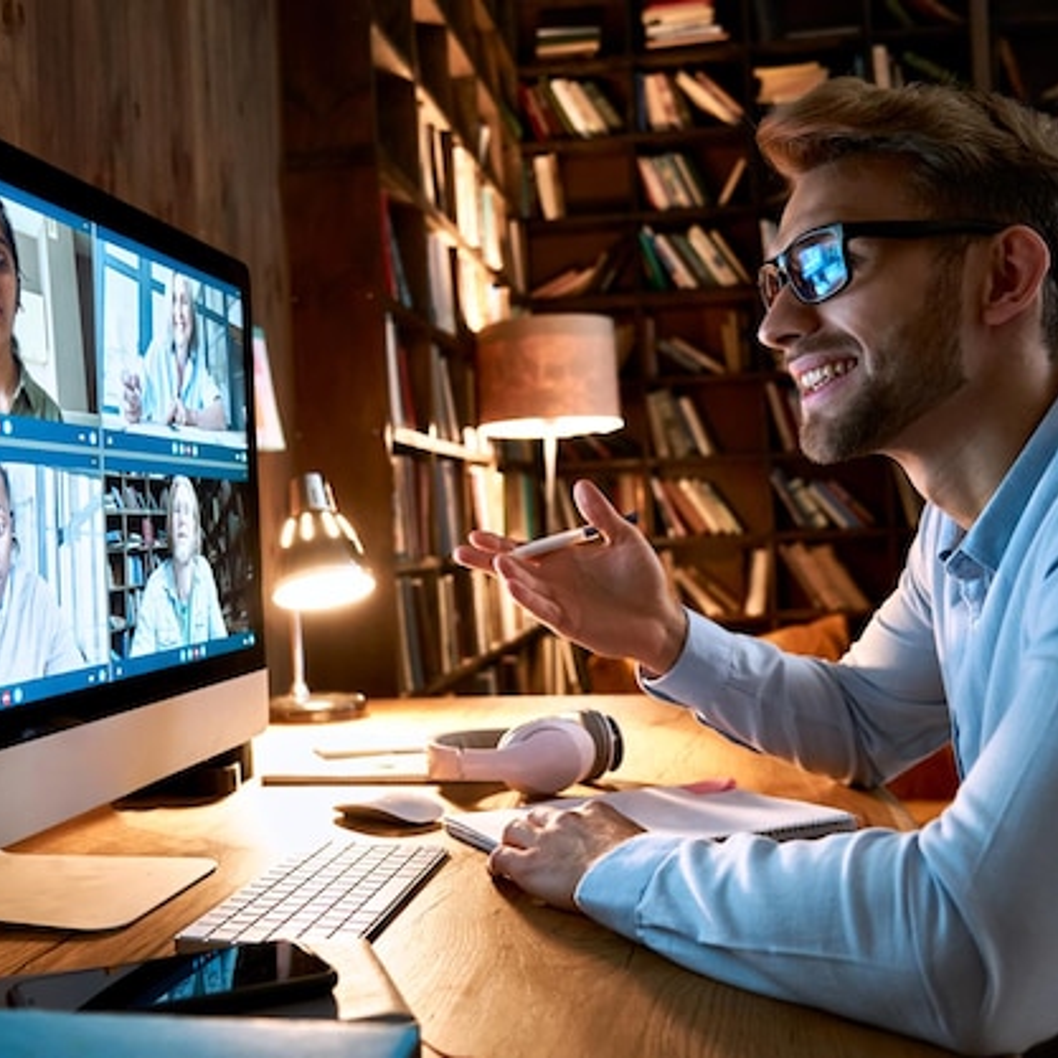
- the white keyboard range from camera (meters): 0.978
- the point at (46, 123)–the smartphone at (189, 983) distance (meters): 0.964
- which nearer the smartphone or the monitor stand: smartphone
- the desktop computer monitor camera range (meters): 0.953
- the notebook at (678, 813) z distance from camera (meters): 1.149
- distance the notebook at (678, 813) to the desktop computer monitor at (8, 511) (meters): 0.474
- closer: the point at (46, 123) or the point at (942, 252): point at (942, 252)
